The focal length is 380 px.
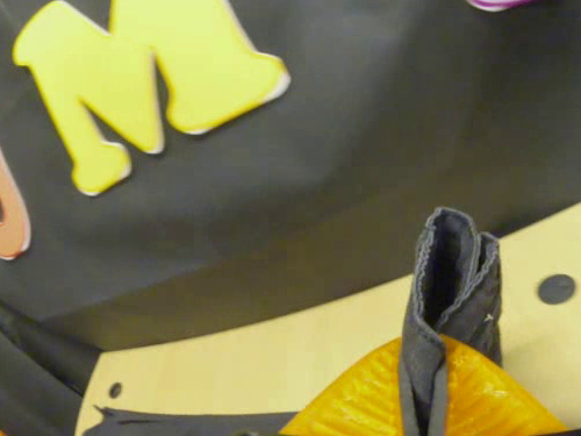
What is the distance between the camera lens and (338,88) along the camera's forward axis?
393mm

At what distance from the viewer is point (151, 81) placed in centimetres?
42.3

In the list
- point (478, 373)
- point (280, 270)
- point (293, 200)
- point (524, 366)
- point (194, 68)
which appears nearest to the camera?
point (478, 373)

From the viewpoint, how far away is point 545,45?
329 mm

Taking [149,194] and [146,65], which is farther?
[149,194]

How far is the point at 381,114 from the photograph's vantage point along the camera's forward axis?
404 mm

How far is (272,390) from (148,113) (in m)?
0.46

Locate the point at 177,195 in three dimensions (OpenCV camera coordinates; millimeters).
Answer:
(-157, -30, 496)

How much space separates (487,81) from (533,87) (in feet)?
0.23

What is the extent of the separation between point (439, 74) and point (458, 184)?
0.571 feet

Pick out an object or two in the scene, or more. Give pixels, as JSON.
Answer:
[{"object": "waist", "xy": [454, 269]}]

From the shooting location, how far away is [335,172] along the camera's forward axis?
453 mm

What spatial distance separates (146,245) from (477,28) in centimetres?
55.9

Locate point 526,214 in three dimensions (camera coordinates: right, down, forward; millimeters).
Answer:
(361, 0, 494)

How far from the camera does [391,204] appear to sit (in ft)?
1.58

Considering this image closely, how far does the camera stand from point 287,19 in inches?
14.24

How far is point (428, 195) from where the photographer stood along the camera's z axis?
473mm

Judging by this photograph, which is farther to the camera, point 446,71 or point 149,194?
point 149,194
